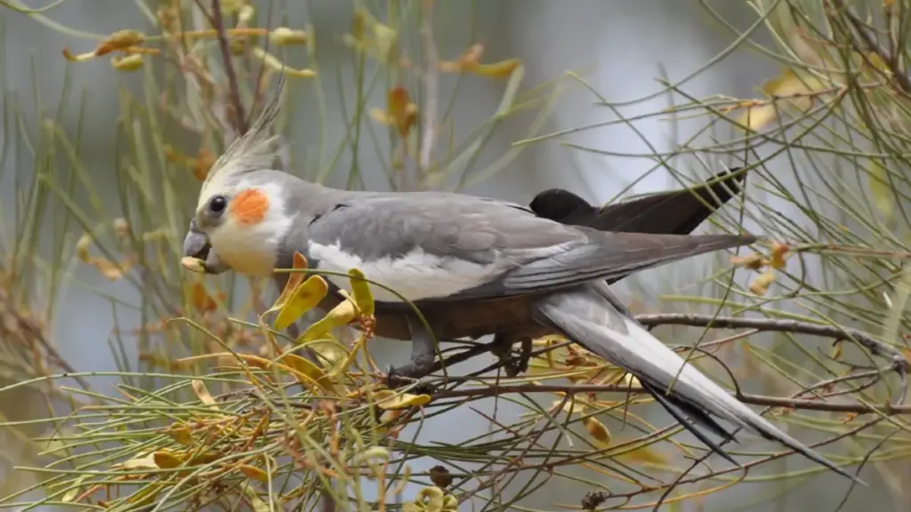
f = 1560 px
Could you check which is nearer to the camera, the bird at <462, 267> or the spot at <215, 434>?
the spot at <215, 434>
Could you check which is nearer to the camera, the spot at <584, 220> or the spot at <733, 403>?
the spot at <733, 403>
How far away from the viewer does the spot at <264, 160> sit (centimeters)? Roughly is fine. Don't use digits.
sixty-nine centimetres
